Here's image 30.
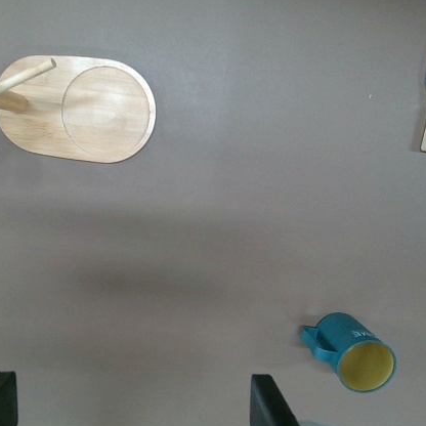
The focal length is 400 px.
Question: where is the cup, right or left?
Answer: Right

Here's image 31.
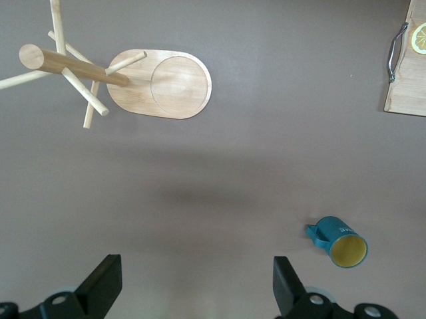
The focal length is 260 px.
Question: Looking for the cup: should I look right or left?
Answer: Right

